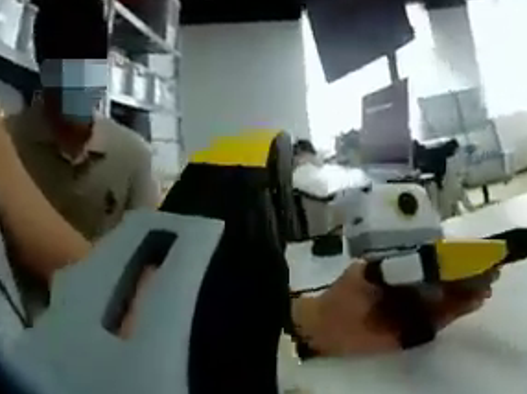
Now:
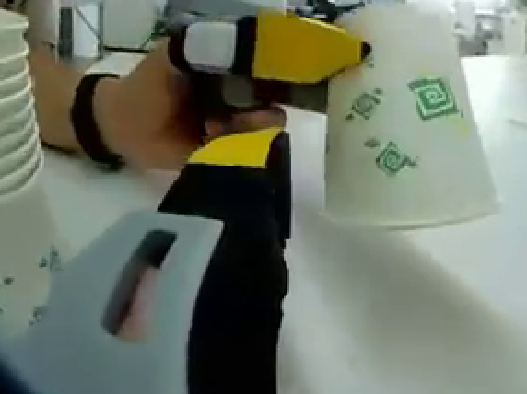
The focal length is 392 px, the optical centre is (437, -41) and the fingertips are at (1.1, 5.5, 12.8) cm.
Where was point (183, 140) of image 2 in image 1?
[383, 329]
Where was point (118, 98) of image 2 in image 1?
[319, 306]
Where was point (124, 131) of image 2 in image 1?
[326, 326]
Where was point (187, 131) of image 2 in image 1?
[384, 322]
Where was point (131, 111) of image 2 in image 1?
[333, 313]
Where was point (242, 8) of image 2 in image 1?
[417, 238]
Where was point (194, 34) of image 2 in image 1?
[388, 266]
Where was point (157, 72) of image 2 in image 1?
[352, 286]
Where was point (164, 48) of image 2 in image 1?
[359, 272]
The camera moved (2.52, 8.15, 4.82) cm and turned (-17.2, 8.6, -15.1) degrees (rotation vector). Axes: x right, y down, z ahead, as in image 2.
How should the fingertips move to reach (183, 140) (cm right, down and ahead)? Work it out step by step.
Same point in image 1: (383, 329)
Lens distortion: too large to triangulate
Estimated depth ≈ 18.7 cm
Right of the camera ≈ -15.9 cm
Down from the camera ≈ 11.3 cm
From the fingertips = (right, down, depth) − fingertips = (-15.9, 11.3, 18.7) − (1.1, 5.5, 12.8) = (-17.0, 5.8, 5.9) cm
Between the fingers? no
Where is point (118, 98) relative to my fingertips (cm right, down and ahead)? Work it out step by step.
Same point in image 1: (319, 306)
Lens distortion: too large to triangulate
Estimated depth ≈ 17.3 cm
Right of the camera ≈ -20.0 cm
Down from the camera ≈ 8.7 cm
From the fingertips = (right, down, depth) − fingertips = (-20.0, 8.7, 17.3) − (1.1, 5.5, 12.8) = (-21.1, 3.2, 4.5) cm
Between the fingers? no
